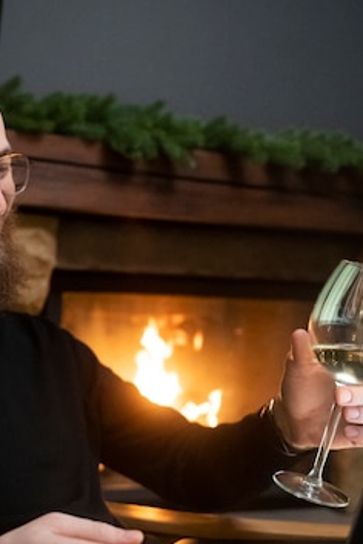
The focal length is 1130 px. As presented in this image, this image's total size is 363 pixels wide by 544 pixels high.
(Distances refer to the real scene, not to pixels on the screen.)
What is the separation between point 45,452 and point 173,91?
5.11 ft

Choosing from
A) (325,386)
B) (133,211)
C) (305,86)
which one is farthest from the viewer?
(305,86)

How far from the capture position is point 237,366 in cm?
307

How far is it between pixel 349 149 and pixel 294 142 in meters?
0.16

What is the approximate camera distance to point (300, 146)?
2.68 m

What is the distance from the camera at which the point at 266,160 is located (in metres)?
2.67

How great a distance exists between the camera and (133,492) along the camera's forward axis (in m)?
2.82

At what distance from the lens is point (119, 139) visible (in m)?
2.44

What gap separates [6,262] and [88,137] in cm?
97

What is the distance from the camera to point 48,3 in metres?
2.63

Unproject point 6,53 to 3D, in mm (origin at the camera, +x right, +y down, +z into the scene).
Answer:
(-396, -497, 2565)

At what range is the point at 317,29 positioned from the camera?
3013 mm

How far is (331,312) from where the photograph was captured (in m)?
1.25

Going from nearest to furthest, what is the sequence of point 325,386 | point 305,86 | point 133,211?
point 325,386, point 133,211, point 305,86

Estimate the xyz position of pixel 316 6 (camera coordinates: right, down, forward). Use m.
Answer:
(0.35, -0.70, 3.02)

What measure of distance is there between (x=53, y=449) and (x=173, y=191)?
1248mm

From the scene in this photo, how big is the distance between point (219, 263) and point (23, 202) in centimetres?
62

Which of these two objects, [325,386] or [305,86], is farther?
[305,86]

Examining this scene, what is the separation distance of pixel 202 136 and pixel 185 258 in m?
0.34

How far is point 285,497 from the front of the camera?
10.2 feet

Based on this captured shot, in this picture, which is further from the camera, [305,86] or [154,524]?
[305,86]

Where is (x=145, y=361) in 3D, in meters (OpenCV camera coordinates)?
(-0.09, 0.23, 2.92)

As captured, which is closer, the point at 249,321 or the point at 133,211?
the point at 133,211
